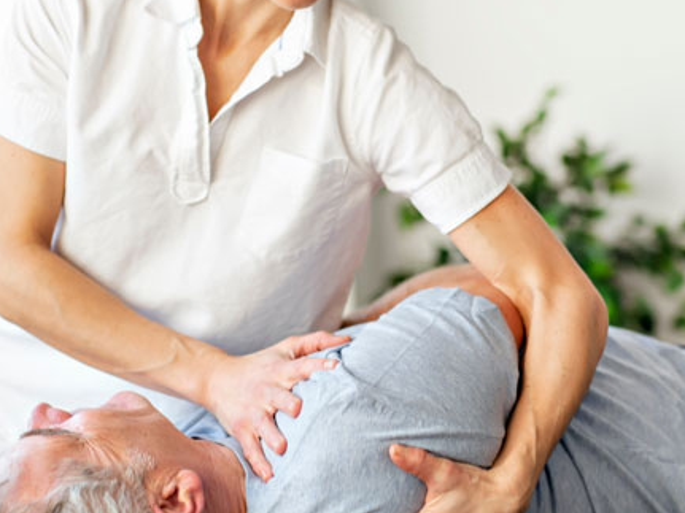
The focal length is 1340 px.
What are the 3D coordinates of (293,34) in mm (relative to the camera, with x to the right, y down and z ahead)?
(-56, -253, 1515)

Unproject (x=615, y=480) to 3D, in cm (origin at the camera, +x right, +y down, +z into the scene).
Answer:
(30, 24, 149)

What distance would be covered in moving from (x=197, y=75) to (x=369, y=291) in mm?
2916

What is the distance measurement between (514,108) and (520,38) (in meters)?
0.23

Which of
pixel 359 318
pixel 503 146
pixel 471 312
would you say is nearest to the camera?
pixel 471 312

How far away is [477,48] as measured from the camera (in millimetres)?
4411

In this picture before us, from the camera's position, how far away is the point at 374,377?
1.30 meters

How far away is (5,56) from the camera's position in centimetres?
149

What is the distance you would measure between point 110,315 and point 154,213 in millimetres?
143

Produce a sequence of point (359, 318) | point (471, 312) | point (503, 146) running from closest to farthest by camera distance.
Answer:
point (471, 312) → point (359, 318) → point (503, 146)

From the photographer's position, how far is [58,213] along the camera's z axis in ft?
5.04

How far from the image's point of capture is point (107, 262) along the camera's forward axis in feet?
5.06

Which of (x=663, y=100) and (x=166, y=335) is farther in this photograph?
(x=663, y=100)

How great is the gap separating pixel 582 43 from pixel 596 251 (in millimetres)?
800

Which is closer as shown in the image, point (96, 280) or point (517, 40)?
point (96, 280)

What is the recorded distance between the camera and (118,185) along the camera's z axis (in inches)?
59.7

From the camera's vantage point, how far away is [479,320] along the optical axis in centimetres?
140

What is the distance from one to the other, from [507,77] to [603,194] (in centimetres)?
50

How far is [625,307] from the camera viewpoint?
4.15 meters

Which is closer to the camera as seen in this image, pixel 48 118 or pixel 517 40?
pixel 48 118

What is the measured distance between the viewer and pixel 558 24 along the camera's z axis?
172 inches

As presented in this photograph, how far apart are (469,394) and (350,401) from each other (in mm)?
131

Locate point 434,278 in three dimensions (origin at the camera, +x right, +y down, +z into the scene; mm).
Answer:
(114, 27, 1667)
